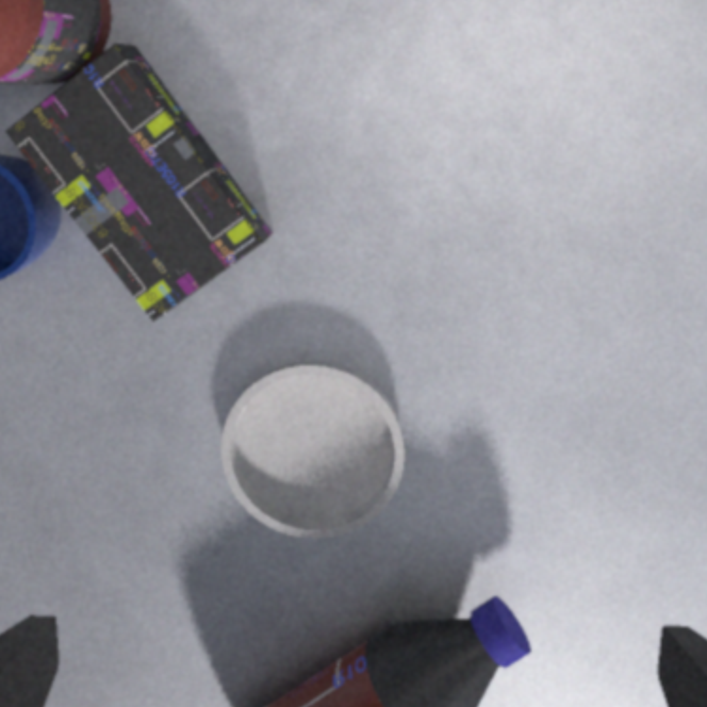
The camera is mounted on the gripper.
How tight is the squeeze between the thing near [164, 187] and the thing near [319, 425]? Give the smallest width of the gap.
5.0 centimetres.
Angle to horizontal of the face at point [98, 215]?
0°.
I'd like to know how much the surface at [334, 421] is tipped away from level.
0°.
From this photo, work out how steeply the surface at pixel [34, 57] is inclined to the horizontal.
90°.
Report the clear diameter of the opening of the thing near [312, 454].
7.6 centimetres.
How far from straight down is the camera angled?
16°.
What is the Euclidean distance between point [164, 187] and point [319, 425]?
13.1 centimetres.
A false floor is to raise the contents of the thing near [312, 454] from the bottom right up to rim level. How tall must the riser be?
1.0 centimetres.
